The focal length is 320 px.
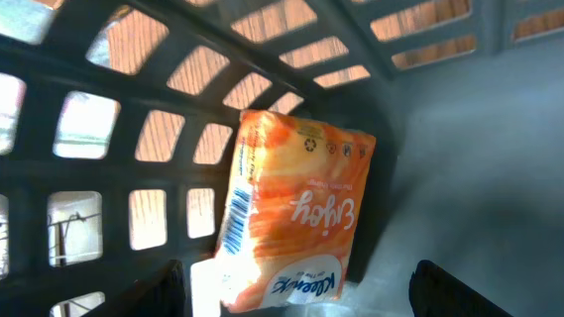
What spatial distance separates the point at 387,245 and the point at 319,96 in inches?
2.84

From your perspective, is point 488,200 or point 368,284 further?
point 368,284

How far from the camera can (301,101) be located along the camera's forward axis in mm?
145

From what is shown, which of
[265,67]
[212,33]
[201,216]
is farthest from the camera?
[201,216]

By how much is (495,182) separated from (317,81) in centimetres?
7.9

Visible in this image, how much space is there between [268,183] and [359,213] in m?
0.054

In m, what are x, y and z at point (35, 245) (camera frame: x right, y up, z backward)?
(-0.068, -0.024, -0.091)

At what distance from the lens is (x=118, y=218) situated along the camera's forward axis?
0.109 m

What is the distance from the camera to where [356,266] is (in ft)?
0.482

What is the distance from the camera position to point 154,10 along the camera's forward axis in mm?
81

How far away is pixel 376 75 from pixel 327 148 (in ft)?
0.117

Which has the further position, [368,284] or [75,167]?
[368,284]

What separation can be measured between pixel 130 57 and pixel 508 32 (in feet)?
0.376

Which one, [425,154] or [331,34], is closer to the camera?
[331,34]

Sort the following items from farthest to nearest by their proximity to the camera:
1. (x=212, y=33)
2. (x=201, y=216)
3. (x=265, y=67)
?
(x=201, y=216), (x=265, y=67), (x=212, y=33)

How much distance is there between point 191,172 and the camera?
0.131m

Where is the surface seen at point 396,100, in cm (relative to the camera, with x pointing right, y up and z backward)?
(4.8, 2.4, -13.3)

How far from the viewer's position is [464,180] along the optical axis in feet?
0.399

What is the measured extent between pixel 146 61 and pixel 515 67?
123mm

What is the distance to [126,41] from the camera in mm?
87

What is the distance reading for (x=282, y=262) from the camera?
0.117 metres

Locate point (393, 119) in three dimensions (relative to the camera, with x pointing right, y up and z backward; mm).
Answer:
(47, 17, -136)

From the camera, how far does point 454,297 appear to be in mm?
67
